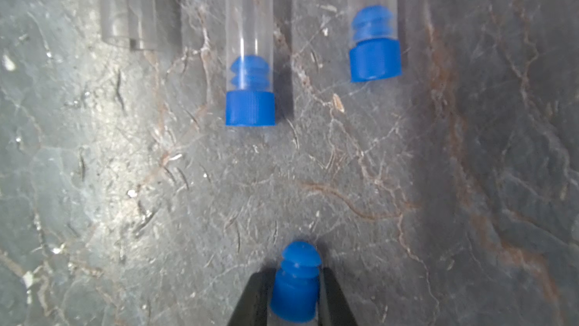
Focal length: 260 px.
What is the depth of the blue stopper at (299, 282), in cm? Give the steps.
Physical size ~ 1.5 cm
Endpoints: (275, 277), (318, 286)
Size in pixels = sqrt((318 - 275)**2 + (286 - 277)**2) = 44 px
Depth = focal length * physical size / size in pixels = 260 * 1.5 / 44 = 8.9 cm
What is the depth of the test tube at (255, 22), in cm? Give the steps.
Physical size ~ 1.6 cm
Endpoints: (226, 22), (272, 22)
Size in pixels = 272 - 226 = 46 px
Depth = focal length * physical size / size in pixels = 260 * 1.6 / 46 = 9.0 cm
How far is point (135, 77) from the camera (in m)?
0.09
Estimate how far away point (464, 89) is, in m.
0.10
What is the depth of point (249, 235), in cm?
9.7
